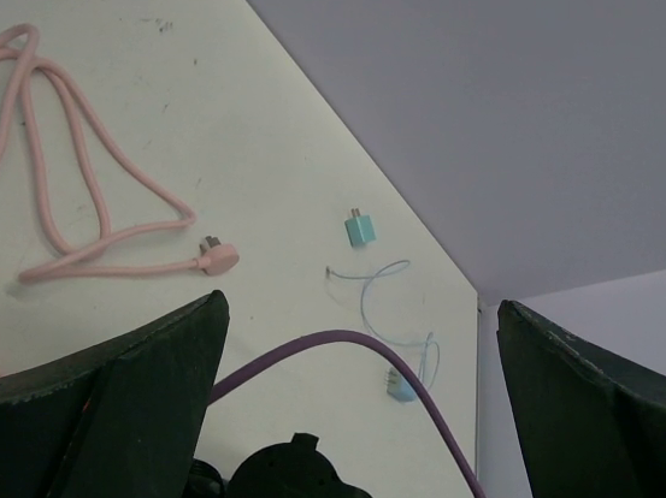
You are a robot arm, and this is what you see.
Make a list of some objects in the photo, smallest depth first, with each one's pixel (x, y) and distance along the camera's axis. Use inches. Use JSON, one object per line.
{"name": "light blue charger", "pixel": [360, 229], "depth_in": 28.9}
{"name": "light blue cable", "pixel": [395, 267], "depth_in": 33.1}

